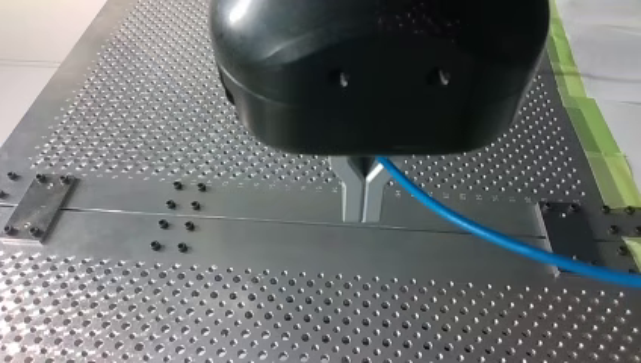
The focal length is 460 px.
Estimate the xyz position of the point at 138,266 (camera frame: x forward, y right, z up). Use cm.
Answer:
(50.5, -20.5, -7.8)

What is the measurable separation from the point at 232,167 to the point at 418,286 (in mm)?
280

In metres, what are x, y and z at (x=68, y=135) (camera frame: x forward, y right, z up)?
(0.633, -0.353, 0.083)

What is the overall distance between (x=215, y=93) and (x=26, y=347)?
0.412m

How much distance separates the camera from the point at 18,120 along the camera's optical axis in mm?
661

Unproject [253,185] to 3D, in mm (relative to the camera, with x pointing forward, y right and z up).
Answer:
(581, -92, 13)

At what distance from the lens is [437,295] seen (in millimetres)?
485

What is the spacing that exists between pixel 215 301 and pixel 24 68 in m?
0.552

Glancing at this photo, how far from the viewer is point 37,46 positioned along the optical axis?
2.559 feet

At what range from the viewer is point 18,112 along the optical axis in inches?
26.45

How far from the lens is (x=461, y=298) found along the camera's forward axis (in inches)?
19.07

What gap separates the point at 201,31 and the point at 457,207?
54.1 cm

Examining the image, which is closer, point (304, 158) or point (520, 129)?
point (304, 158)

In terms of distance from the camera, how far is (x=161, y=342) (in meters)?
0.449

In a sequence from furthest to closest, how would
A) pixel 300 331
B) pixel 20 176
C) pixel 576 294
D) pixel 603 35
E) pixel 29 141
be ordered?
pixel 603 35, pixel 29 141, pixel 20 176, pixel 576 294, pixel 300 331

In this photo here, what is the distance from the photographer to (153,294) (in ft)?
1.583

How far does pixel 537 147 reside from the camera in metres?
0.631

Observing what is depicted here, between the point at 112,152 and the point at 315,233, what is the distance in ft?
0.990

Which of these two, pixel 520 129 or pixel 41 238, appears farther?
pixel 520 129

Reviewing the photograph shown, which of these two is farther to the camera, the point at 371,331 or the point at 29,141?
the point at 29,141

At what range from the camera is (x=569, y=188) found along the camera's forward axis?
0.584m

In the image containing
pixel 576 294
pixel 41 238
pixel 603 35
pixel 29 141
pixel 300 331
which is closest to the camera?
pixel 300 331

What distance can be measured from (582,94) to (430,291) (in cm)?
43.9
